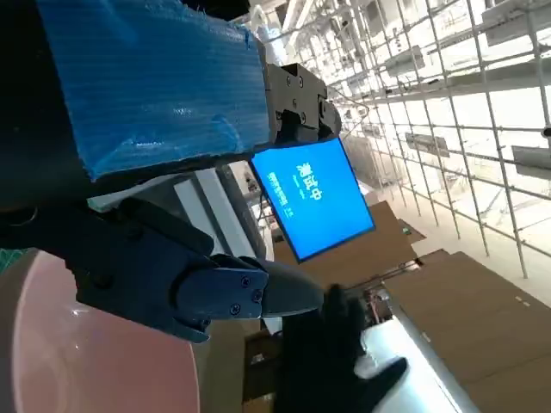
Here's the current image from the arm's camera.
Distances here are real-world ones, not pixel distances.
- Any idea how far pixel column 218, row 199 is from pixel column 238, row 206? Reply in plain English.
- I'd say 14.0 centimeters.
- Looking at this photo, what's the depth of pixel column 176, row 353? Reply in plain English.
- I'd say 32.1 centimeters.
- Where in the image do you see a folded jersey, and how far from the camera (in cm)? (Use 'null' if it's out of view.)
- null
- At which pixel can you see the blue screen, and how far away, in cm? (Use 'null' if it's out of view.)
- column 312, row 194, 128.8 centimeters
